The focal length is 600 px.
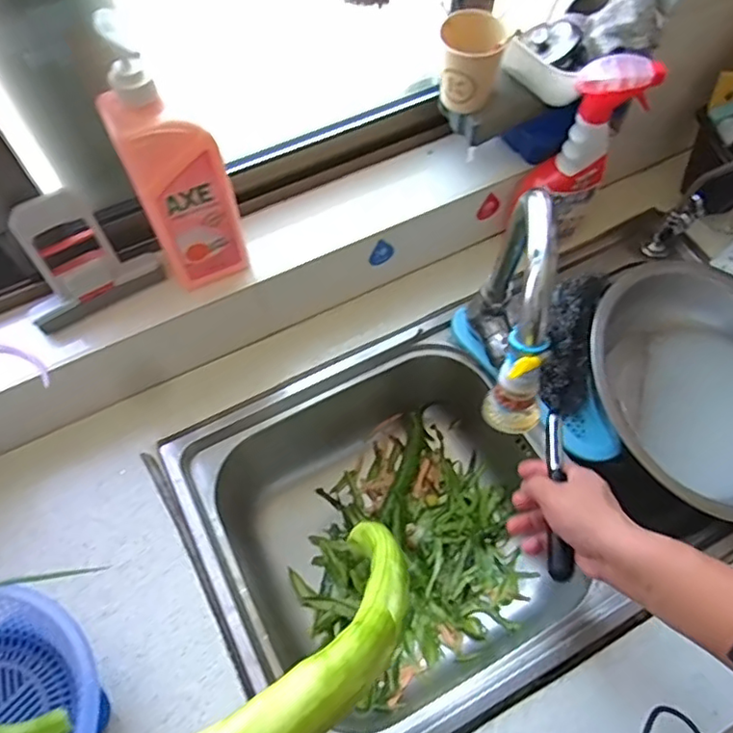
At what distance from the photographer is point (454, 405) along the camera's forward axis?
903 millimetres

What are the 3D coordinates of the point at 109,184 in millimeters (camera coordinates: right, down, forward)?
(-270, -191, 629)

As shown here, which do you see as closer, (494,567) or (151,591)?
(151,591)

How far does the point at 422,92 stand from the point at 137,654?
0.702 meters

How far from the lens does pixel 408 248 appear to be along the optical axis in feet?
2.793

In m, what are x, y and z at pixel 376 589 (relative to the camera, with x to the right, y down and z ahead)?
(0.005, 0.117, 0.318)

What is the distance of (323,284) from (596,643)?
0.567 metres

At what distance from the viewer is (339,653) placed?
0.866ft

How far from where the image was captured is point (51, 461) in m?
0.786

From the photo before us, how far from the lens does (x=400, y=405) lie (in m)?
0.901

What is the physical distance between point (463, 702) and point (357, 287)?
54.3 centimetres

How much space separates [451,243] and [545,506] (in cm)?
41.7

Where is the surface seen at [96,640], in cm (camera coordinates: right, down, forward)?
(-27.0, 27.4, 60.7)

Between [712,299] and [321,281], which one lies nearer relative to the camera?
[712,299]

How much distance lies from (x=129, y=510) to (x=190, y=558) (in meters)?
0.089

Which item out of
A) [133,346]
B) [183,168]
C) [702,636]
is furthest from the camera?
[133,346]

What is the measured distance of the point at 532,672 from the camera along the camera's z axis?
0.593 m

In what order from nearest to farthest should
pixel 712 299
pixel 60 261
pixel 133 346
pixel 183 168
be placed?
pixel 183 168 < pixel 60 261 < pixel 712 299 < pixel 133 346

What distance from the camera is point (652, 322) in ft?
2.515

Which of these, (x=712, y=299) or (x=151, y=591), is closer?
(x=151, y=591)

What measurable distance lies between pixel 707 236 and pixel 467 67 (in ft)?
1.502

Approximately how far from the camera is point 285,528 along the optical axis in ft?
2.736

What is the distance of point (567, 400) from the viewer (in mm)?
763
